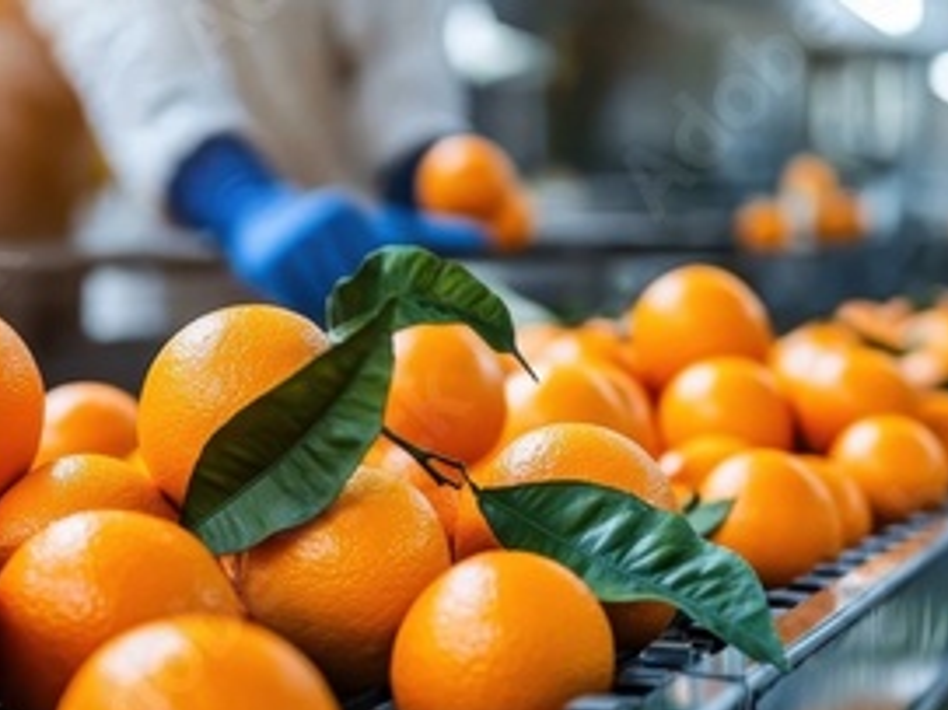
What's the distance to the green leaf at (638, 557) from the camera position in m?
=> 0.780 m
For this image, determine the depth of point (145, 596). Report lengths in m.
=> 0.720 m
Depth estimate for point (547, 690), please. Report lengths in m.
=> 0.729 m
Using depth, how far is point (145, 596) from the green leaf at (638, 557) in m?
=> 0.155 m
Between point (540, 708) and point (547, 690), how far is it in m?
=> 0.005 m
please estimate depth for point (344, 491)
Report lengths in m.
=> 0.769 m
